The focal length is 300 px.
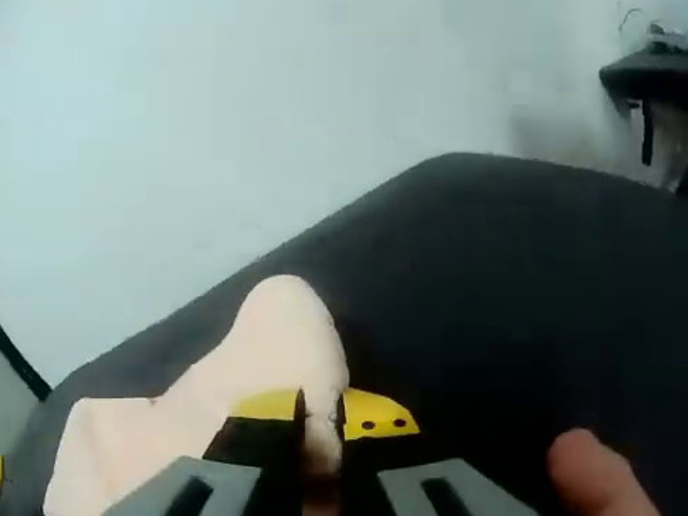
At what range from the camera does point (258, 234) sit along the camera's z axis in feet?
1.656

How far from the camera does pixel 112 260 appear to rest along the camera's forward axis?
460 mm

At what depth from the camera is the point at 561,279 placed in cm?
16.2

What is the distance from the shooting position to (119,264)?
18.33 inches

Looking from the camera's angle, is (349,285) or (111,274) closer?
(349,285)

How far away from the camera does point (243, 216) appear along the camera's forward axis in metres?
0.487

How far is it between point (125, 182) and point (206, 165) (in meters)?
0.163

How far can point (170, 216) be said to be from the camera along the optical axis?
45.9 cm

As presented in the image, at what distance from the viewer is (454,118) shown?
48.1 cm

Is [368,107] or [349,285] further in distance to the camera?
[368,107]

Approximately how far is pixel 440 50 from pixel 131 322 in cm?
81.7

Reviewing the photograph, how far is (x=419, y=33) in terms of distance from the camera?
1.321ft

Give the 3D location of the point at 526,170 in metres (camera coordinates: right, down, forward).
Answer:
(0.219, -0.101, 0.298)

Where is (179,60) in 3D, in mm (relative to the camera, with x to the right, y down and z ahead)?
(-268, -328, 360)

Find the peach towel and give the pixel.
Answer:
(257, 365)

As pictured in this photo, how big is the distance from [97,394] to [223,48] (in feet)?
2.058

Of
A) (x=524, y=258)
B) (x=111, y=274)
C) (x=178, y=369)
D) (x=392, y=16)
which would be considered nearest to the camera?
(x=524, y=258)

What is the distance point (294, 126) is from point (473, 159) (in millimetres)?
287
